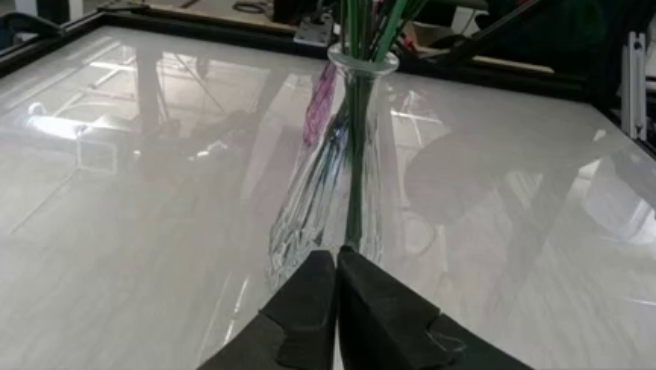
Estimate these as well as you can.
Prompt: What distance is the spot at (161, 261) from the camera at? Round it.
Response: It's 13 in away.

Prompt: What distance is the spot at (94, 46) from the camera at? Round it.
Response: It's 25 in away.

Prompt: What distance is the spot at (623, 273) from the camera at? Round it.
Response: It's 16 in away.

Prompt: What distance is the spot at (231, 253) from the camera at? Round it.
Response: It's 13 in away.

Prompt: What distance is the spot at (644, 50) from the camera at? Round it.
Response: It's 28 in away.

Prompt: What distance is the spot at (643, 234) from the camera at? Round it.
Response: It's 18 in away.

